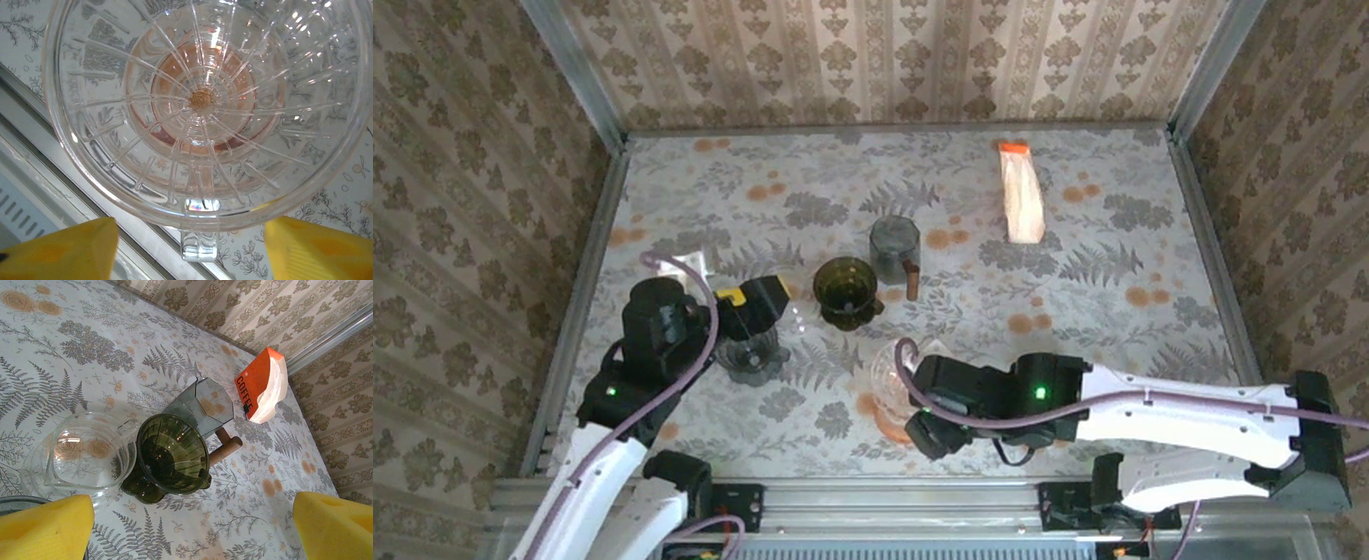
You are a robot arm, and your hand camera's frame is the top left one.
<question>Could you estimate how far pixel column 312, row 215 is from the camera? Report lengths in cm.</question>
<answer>22.5</answer>
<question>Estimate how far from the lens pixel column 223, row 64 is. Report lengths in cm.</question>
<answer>14.8</answer>
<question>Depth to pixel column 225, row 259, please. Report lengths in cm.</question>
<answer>23.1</answer>
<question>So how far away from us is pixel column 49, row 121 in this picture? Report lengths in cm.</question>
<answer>24.7</answer>
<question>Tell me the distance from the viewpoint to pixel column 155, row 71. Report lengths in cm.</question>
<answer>15.0</answer>
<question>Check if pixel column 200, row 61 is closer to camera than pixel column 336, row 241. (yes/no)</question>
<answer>No.</answer>
